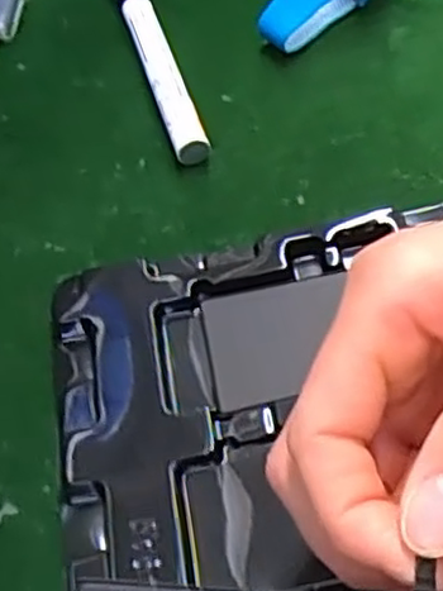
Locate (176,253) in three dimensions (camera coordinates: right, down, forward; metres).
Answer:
(-0.018, -0.017, 0.349)

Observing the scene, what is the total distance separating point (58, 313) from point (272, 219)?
0.09m

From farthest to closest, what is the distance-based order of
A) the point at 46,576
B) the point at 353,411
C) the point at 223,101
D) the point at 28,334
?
the point at 223,101, the point at 28,334, the point at 46,576, the point at 353,411

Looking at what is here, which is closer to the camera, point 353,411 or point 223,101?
point 353,411

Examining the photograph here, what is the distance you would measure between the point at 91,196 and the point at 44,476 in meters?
0.12

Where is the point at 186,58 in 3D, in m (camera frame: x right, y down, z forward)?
(-0.016, -0.112, 0.396)

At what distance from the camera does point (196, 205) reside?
0.36 meters

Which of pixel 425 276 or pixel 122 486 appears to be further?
pixel 122 486

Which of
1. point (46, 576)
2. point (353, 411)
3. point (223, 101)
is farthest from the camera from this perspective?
point (223, 101)

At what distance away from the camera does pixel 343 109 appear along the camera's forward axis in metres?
0.38

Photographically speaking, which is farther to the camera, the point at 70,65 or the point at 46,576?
the point at 70,65

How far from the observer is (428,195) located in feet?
1.15

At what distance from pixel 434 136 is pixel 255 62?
9.7cm

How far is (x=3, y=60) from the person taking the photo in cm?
41.3

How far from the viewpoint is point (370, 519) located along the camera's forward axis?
0.18 meters

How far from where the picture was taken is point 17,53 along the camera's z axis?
0.41 metres

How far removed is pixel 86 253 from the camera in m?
0.35

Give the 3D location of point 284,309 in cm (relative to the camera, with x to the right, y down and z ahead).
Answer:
(2.4, 0.5, 32.6)

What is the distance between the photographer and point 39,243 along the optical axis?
35.8 centimetres

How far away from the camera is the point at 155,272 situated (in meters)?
0.33

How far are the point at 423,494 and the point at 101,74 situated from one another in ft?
0.94

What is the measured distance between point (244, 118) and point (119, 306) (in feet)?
0.38

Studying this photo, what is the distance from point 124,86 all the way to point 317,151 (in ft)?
0.33
